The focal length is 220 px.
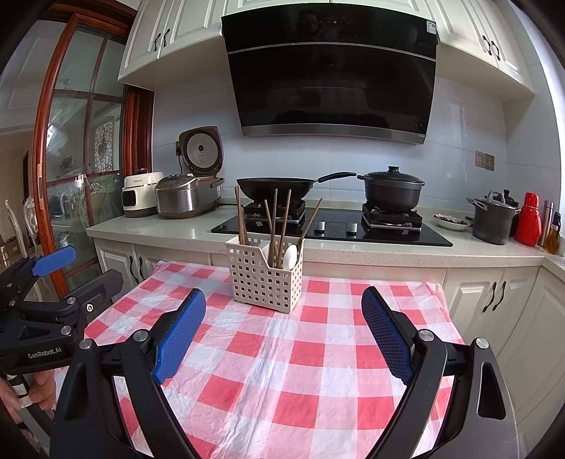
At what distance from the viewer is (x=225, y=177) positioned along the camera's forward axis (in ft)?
3.895

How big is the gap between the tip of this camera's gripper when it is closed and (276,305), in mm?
340

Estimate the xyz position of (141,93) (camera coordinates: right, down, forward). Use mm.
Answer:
(-999, -986, 1051)

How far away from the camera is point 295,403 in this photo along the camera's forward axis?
0.238 meters

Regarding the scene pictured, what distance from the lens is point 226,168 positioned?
116.8cm

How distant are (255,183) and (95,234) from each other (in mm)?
831

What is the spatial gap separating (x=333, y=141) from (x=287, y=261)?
83.2 cm

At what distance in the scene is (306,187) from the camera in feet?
2.591

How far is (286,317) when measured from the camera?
0.437m

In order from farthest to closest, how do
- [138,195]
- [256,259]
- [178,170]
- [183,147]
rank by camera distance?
[178,170] > [183,147] > [138,195] > [256,259]

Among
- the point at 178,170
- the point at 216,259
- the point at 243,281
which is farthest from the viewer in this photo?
the point at 178,170

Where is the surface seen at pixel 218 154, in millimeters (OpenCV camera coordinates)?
(-340, -412, 1050)

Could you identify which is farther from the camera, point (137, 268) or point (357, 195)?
point (357, 195)

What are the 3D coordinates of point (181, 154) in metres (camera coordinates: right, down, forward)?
(-0.623, -0.483, 1.161)

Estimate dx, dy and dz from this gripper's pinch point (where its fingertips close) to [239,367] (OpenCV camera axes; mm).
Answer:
(-73, 182, 173)

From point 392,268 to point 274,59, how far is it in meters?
0.904

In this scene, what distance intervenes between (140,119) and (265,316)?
59.75 inches

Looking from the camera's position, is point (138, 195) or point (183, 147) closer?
point (138, 195)

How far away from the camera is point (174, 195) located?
2.759 ft

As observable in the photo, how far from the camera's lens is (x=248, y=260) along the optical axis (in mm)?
437

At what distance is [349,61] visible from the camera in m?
0.654

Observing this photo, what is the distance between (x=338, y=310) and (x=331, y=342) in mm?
103

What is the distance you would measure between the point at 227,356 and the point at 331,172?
3.181ft

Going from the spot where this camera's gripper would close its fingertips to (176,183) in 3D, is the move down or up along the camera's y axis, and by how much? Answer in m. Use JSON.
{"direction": "up", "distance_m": 0.252}

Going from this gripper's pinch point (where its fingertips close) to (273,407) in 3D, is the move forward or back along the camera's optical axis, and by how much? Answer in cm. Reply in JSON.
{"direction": "forward", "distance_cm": 10.2}

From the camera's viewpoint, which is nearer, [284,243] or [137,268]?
[284,243]

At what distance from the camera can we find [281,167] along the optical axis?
1.110 meters
